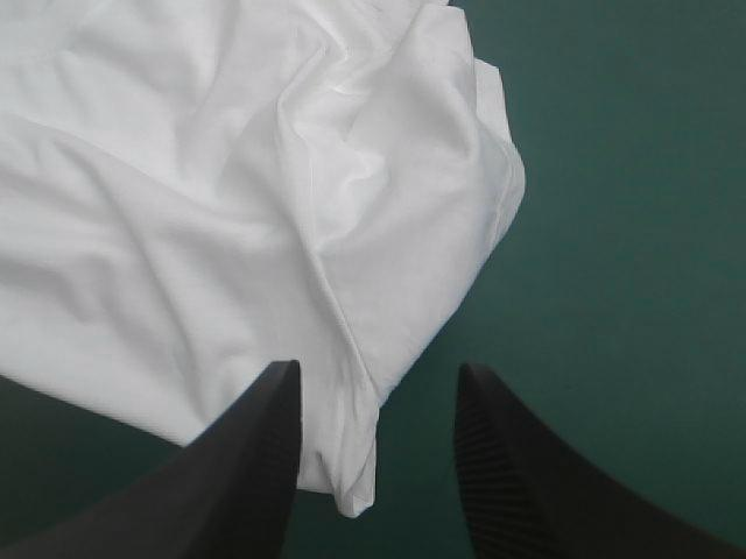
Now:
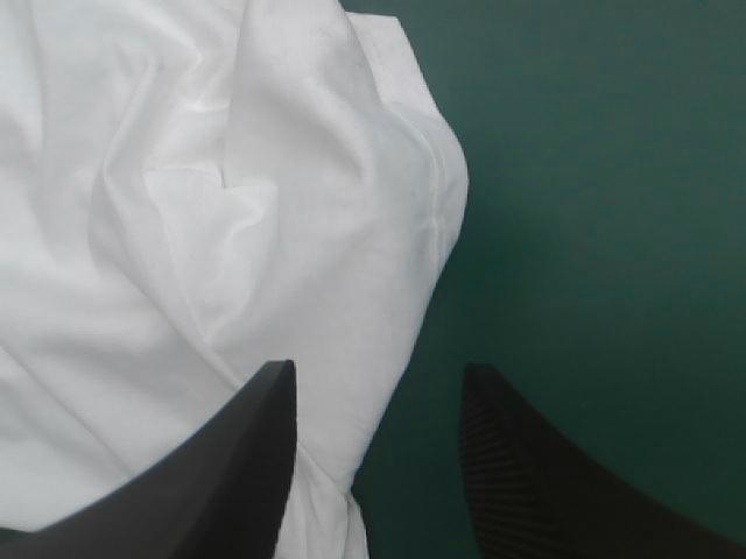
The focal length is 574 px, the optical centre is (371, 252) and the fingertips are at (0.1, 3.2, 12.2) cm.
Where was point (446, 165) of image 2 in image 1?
[515, 174]
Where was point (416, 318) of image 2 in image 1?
[473, 274]
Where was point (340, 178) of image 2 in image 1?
[449, 153]
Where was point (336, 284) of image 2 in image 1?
[427, 229]
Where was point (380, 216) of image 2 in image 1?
[472, 186]
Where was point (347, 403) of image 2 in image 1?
[406, 327]
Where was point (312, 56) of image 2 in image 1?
[450, 67]
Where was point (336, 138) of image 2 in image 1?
[455, 123]
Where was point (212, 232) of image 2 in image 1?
[338, 173]
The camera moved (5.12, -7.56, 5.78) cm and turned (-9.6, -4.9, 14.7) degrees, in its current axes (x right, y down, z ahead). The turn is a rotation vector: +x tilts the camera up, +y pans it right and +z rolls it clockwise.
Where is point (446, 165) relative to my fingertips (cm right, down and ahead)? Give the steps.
Same point in image 1: (515, 174)
Lens distortion: small
With the camera's turn undone = (515, 174) rotated by (9.6, 4.9, -14.7) degrees = (536, 27)
Parallax in y = 27 - 165 = -138 px
Pixels from centre = 27 - 252 = -225 px
Depth = (focal length · move down - pixels from centre · move ahead) / parallax = (574 · (-7.56) - (-225) · 5.78) / (-138) = (-4339.44 - (-1300.5)) / (-138) = -3038.94 / (-138) = 22.0 cm
Right of the camera = (x - centre x) · depth / focal length = (446 - 371) · 22.0 / 574 = 2.9 cm
Down from the camera = (y - centre y) · depth / focal length = (165 - 252) · 22.0 / 574 = -3.3 cm
From the fingertips = (right, down, depth) - fingertips = (2.9, -3.3, 22.0) - (0.1, 3.2, 12.2) = (2.8, -6.5, 9.8) cm
If I closed now, would that point be between the fingertips? no
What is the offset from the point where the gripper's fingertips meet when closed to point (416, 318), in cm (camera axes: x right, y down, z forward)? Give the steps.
Same point in image 1: (473, 274)
Lens distortion: small
With the camera's turn undone = (473, 274) rotated by (9.6, 4.9, -14.7) degrees = (515, 144)
Parallax in y = 144 - 318 = -174 px
Pixels from centre = 144 - 252 = -108 px
Depth = (focal length · move down - pixels from centre · move ahead) / parallax = (574 · (-7.56) - (-108) · 5.78) / (-174) = (-4339.44 - (-624.24)) / (-174) = -3715.2 / (-174) = 21.4 cm
Right of the camera = (x - centre x) · depth / focal length = (416 - 371) · 21.4 / 574 = 1.7 cm
Down from the camera = (y - centre y) · depth / focal length = (318 - 252) · 21.4 / 574 = 2.5 cm
From the fingertips = (right, down, depth) - fingertips = (1.7, 2.5, 21.4) - (0.1, 3.2, 12.2) = (1.6, -0.7, 9.2) cm
If I closed now, would that point be between the fingertips? no
